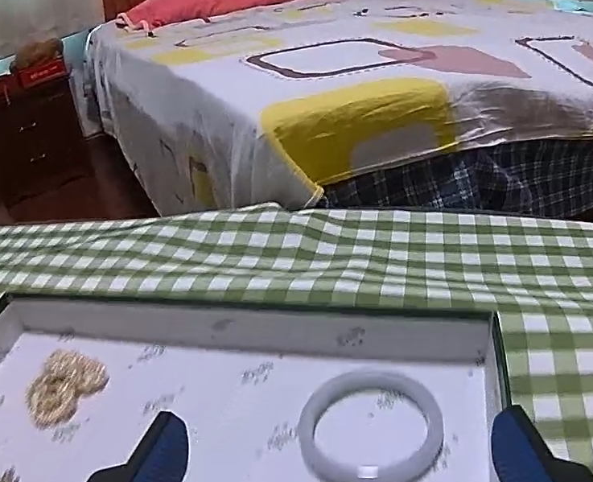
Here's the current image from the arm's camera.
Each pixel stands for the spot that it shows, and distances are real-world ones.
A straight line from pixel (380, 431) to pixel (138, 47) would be 1235 mm long.
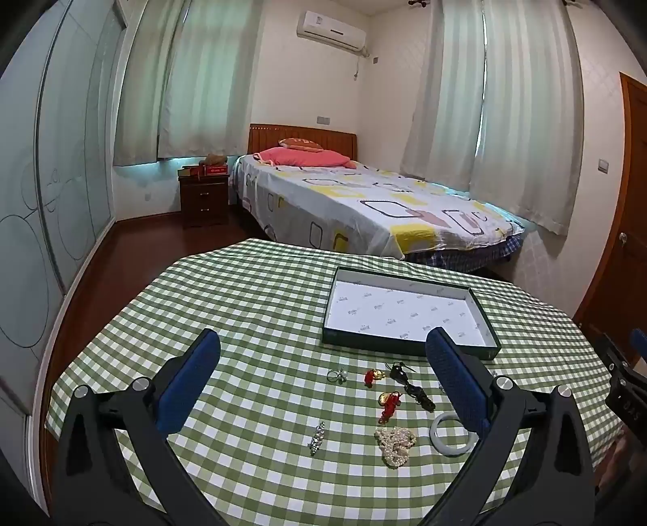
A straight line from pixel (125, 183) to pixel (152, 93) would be 887 mm long.
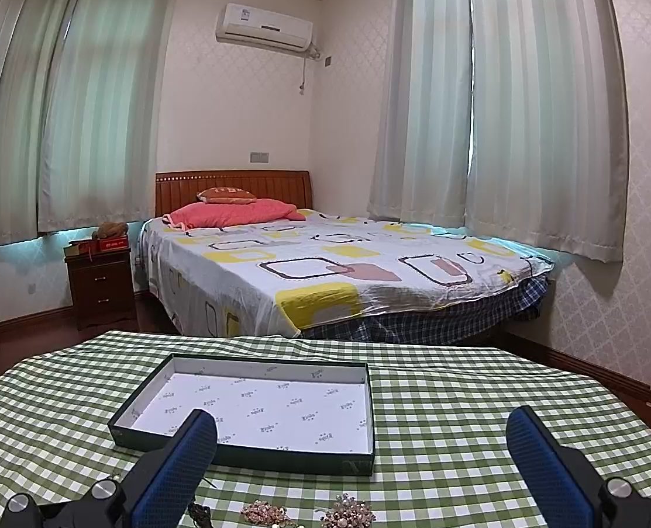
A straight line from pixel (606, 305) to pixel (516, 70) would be 1266 mm long.
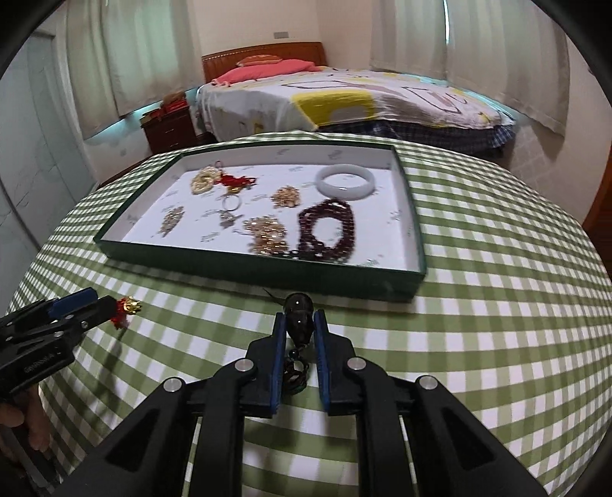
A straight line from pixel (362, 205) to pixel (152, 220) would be 253 mm long.
